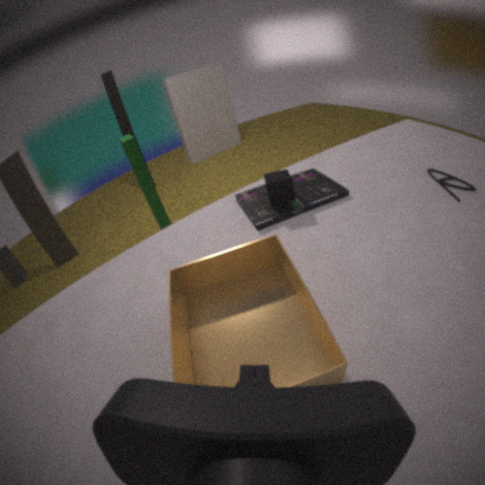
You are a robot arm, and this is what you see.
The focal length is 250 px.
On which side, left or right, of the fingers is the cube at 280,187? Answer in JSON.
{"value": "right"}
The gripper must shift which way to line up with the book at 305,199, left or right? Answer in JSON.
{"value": "right"}
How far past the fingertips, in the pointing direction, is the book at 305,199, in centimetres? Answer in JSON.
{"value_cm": 28.4}
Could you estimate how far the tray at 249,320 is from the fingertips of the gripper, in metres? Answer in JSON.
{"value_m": 0.128}
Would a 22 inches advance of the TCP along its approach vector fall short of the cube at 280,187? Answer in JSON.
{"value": false}
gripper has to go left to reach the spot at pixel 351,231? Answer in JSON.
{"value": false}
